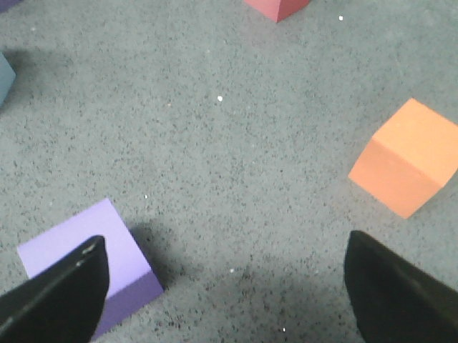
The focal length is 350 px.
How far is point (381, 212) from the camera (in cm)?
30.5
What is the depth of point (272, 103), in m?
0.366
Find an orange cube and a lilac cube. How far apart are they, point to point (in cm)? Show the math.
Orange cube: at (408, 161), depth: about 26.0 cm
Lilac cube: at (134, 284), depth: about 21.3 cm
Gap across the image: about 20.3 cm
Depth gap = 26.0 - 21.3 = 4.7 cm
Straight-line distance = sqrt(gap across the image^2 + depth gap^2) = sqrt(20.3^2 + 4.7^2) = 20.8 cm
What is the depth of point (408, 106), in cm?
28.8
